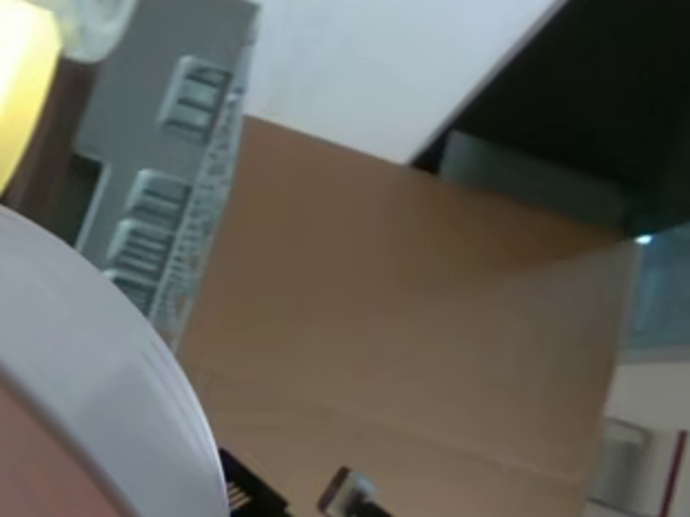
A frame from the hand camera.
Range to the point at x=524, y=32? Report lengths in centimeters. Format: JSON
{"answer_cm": 78.4}
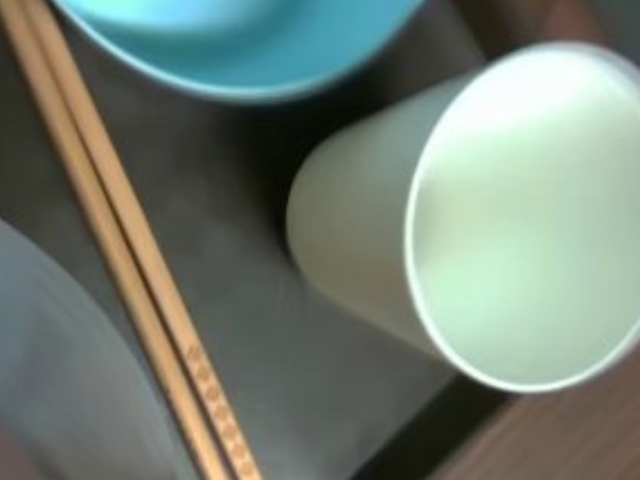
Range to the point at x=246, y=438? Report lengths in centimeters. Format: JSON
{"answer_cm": 23.5}
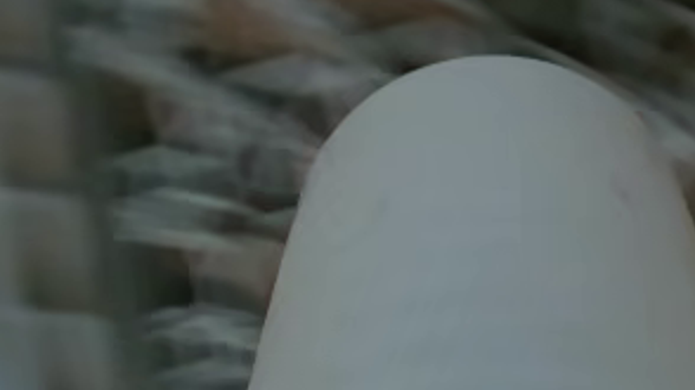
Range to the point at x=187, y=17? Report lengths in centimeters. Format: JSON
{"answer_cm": 31.6}
